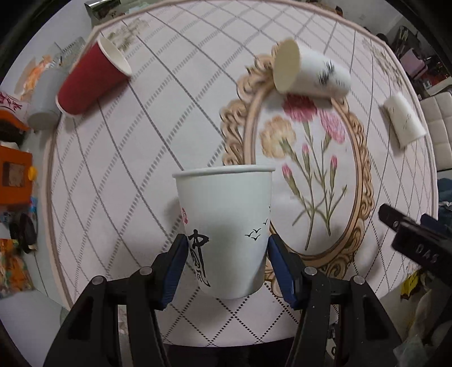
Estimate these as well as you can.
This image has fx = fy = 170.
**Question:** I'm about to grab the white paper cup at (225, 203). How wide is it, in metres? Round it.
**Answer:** From the image, the width of the white paper cup at (225, 203) is estimated at 0.05 metres.

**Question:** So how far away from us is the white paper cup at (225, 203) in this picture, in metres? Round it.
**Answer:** Relative to the camera, the white paper cup at (225, 203) sits at a depth of 0.09 metres.

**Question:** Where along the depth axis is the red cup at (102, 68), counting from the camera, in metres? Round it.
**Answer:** The red cup at (102, 68) appears at a camera distance of 0.13 metres.

